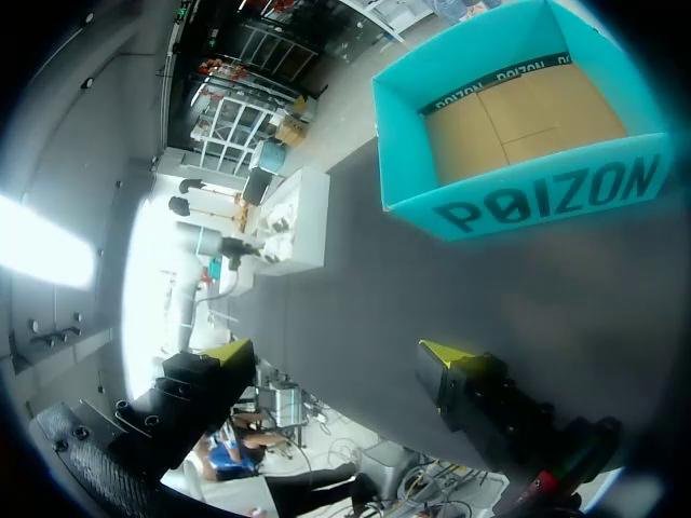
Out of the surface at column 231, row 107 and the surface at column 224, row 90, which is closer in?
The surface at column 224, row 90.

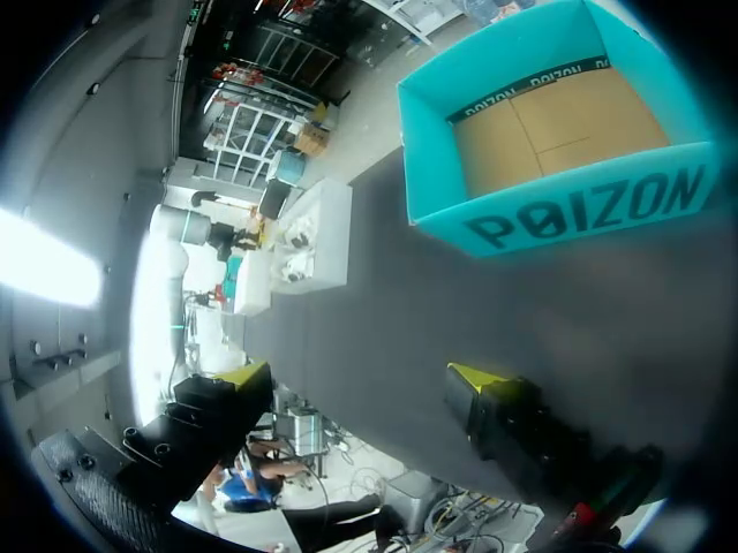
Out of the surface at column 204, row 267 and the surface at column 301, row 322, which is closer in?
The surface at column 301, row 322.

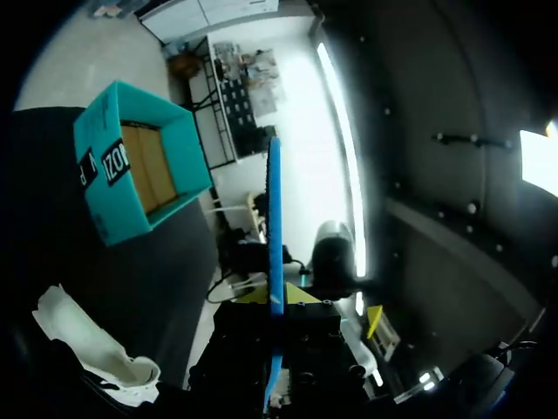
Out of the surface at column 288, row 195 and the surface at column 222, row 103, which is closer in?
The surface at column 222, row 103.

